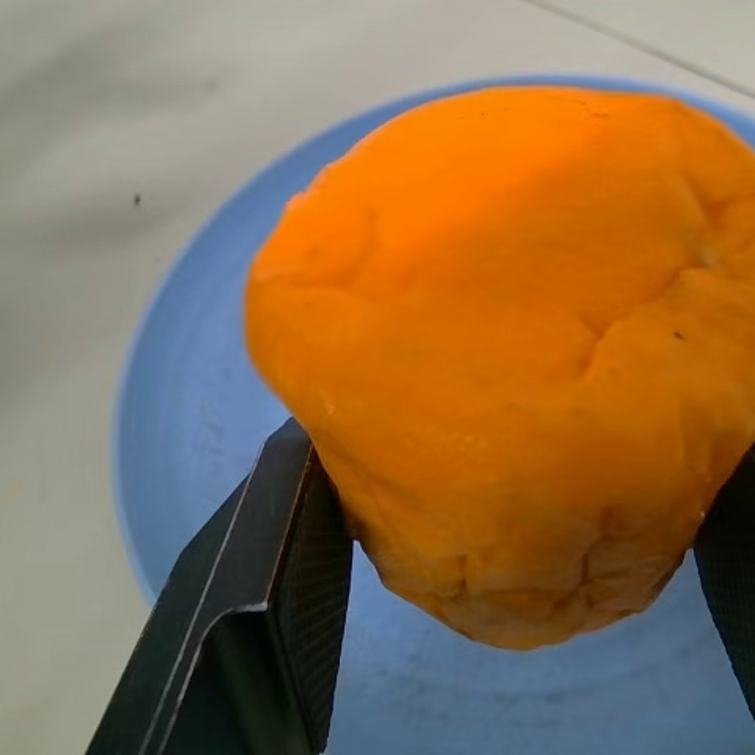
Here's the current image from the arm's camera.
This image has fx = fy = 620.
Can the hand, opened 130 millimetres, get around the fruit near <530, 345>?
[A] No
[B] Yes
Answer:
[B] Yes
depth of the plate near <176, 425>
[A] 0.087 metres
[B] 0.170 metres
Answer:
[B] 0.170 metres
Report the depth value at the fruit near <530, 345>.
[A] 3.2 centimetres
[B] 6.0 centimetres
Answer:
[B] 6.0 centimetres
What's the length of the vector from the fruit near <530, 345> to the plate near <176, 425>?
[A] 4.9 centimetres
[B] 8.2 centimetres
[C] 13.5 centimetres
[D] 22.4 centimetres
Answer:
[C] 13.5 centimetres
